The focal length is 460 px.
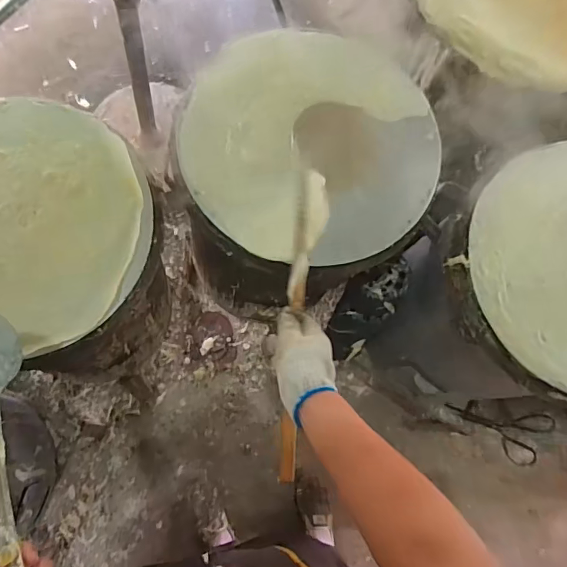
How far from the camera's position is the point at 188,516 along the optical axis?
126.1 centimetres

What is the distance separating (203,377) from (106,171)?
2.810 feet

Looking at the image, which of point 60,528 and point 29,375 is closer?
point 60,528

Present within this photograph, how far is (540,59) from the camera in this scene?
82.6cm

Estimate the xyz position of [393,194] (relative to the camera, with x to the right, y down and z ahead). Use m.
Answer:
(0.156, -0.128, 0.738)

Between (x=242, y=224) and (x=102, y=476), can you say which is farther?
(x=102, y=476)

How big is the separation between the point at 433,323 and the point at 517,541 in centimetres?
96.6

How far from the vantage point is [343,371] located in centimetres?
149.9

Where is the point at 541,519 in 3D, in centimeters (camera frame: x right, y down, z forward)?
(76.3, 72.0, 146.2)

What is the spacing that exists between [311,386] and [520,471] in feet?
4.237

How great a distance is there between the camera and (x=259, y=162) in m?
0.698

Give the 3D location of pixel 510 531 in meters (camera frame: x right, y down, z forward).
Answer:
(0.668, 0.754, 1.441)

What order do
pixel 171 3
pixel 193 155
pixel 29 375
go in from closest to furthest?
pixel 193 155
pixel 29 375
pixel 171 3

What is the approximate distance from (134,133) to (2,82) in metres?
0.590

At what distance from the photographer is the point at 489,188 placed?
744 mm

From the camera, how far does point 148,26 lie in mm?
1858

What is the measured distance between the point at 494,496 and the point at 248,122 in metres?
1.352

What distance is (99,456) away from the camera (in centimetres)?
126.2

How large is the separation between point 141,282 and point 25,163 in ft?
0.788

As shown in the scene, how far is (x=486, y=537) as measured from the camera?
1444mm

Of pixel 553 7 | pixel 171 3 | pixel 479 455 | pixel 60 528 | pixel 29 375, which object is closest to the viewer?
pixel 553 7

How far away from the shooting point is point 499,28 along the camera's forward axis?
824 millimetres

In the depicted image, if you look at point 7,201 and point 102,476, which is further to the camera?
point 102,476
